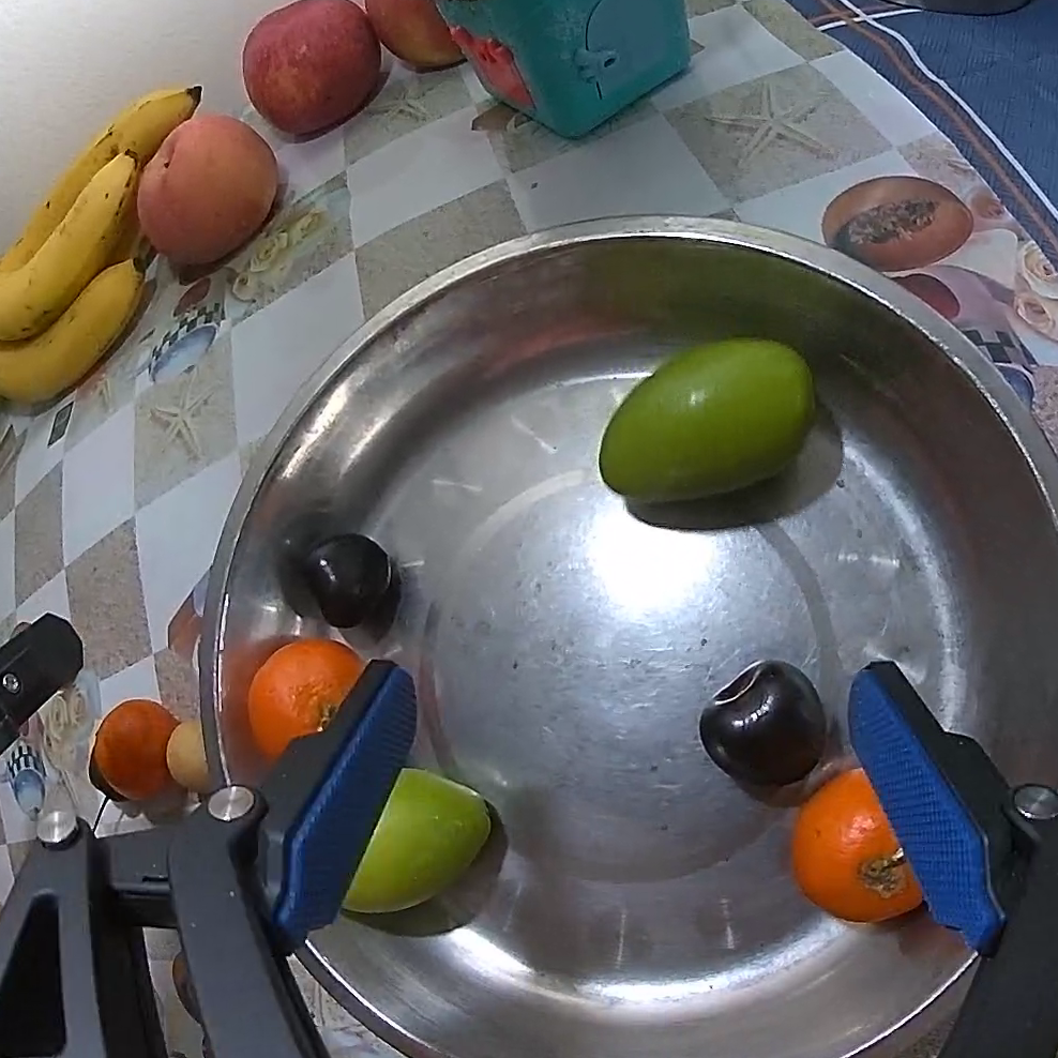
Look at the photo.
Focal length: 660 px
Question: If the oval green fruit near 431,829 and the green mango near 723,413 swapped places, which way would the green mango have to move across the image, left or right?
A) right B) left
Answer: B

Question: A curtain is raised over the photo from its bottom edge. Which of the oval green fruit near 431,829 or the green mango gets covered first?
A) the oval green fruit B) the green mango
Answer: A

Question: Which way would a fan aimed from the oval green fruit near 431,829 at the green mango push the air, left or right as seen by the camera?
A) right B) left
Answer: A

